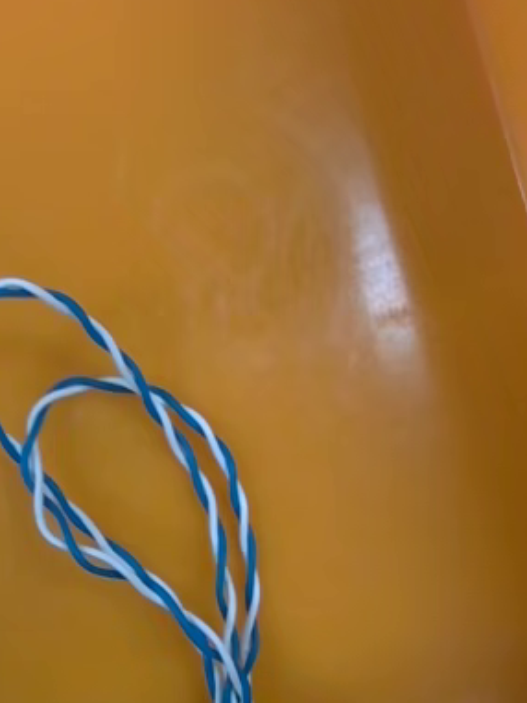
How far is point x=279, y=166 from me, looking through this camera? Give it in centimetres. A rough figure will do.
Somewhere near 11 centimetres.
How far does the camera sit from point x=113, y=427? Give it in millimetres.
It's about 106 millimetres away.
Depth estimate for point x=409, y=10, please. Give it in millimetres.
Close to 119 millimetres.
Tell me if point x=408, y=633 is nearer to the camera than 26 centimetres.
yes
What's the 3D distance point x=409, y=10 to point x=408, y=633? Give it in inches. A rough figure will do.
About 4 inches, straight-line.
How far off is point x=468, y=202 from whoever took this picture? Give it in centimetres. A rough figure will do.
The camera is 12 centimetres from point x=468, y=202.
